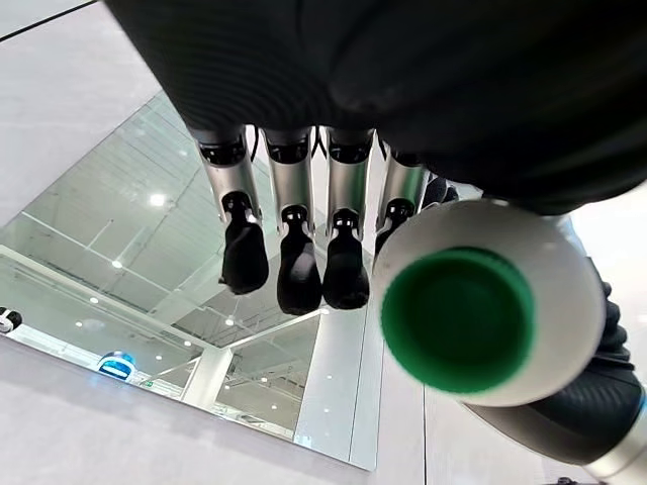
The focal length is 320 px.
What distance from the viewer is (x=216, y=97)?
0.215ft

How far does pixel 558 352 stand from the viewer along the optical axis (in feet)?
0.317

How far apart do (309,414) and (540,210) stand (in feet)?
2.428

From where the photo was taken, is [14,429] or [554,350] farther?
[14,429]

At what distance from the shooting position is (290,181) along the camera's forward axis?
140 mm

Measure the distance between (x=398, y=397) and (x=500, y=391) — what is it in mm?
837

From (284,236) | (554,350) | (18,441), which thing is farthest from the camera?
(18,441)

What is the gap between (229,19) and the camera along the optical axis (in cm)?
4.8

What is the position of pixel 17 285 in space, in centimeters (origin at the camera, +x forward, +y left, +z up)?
(46.0, 45.6, -3.5)

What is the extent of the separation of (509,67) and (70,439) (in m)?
0.568

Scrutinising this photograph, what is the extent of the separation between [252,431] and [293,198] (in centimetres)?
56.2

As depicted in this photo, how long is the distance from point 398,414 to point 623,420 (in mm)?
791

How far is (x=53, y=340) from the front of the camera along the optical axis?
45.0 centimetres

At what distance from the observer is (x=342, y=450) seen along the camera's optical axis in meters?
0.722

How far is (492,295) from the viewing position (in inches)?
2.48

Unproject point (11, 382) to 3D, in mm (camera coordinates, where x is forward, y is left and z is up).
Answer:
(387, 393, -149)

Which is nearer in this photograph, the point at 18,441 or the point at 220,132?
the point at 220,132

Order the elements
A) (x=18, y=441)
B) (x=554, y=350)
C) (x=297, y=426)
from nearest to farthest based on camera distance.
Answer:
1. (x=554, y=350)
2. (x=18, y=441)
3. (x=297, y=426)

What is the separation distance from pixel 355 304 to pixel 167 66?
9.5 cm

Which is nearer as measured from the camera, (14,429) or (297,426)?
(14,429)

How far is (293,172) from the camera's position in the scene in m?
0.136

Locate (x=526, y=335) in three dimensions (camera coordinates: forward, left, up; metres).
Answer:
(0.063, -0.039, -0.015)

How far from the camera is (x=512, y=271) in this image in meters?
0.062
